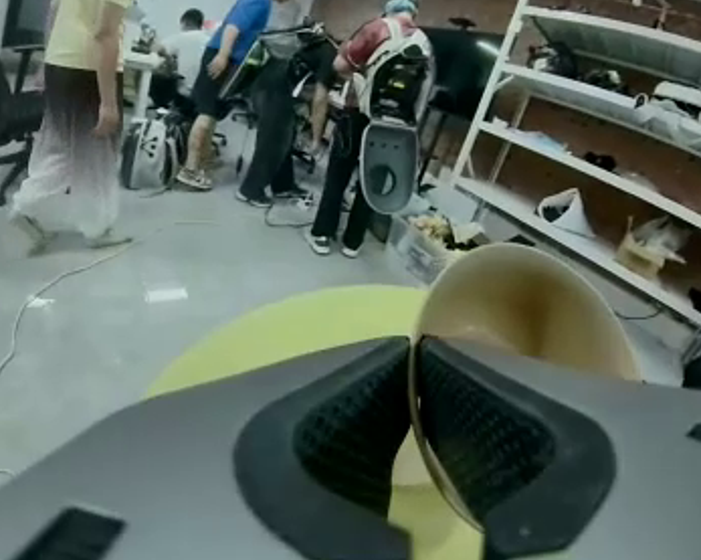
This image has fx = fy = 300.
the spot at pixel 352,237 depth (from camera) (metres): 1.97
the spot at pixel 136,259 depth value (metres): 1.42
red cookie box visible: no
